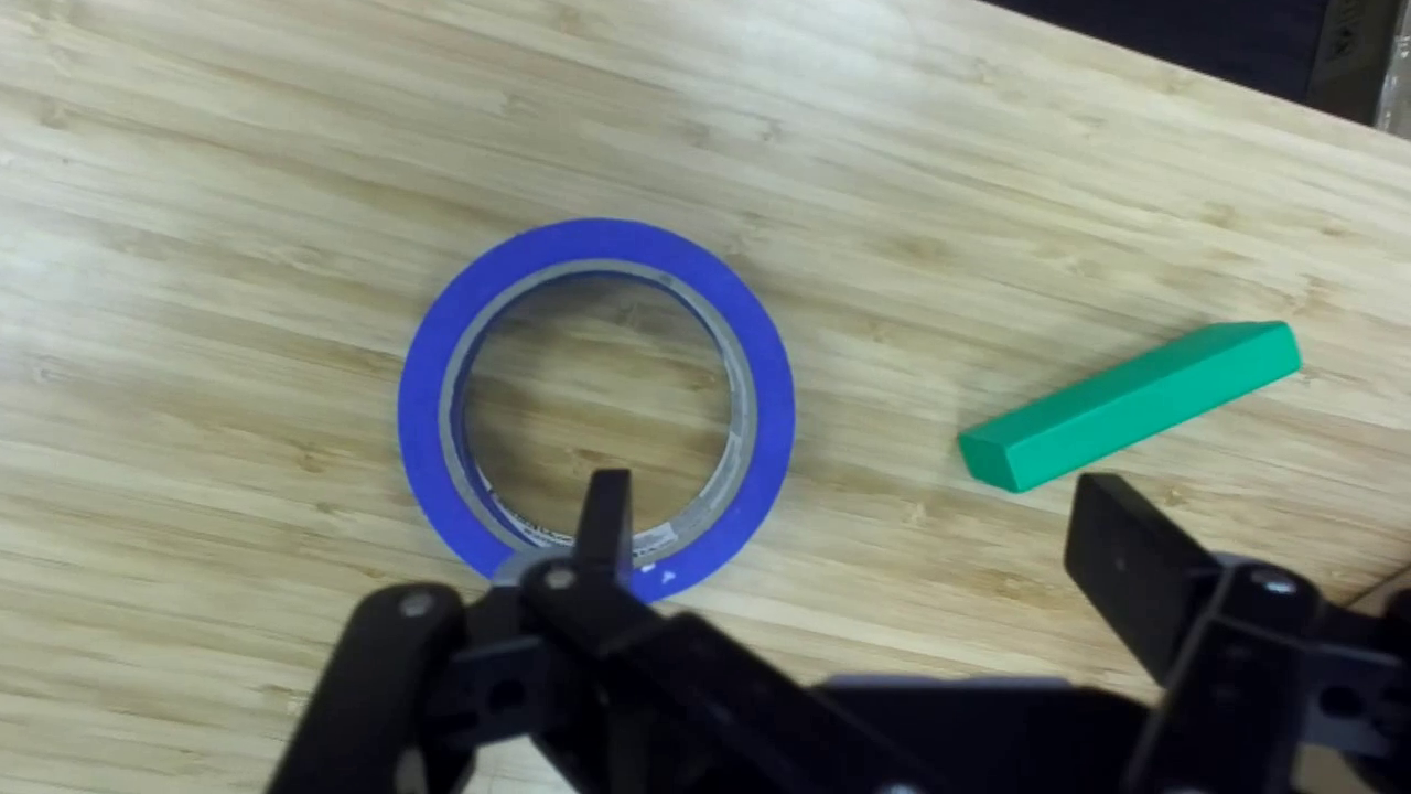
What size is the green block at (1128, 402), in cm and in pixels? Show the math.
Real size ≈ 9.5 cm
Endpoints: (970, 472), (1292, 331)
Apparent size = sqrt((1292 - 970)^2 + (472 - 331)^2) = 352 px
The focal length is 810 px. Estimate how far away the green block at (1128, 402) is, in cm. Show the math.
Depth = focal length * real size / apparent size = 810 * 9.5 / 352 = 21.9 cm
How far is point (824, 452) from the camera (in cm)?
24.0
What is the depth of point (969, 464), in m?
0.243
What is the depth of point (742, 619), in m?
0.242
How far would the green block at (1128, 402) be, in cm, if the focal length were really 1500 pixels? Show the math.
Depth = focal length * real size / apparent size = 1500 * 9.5 / 352 = 40.5 cm
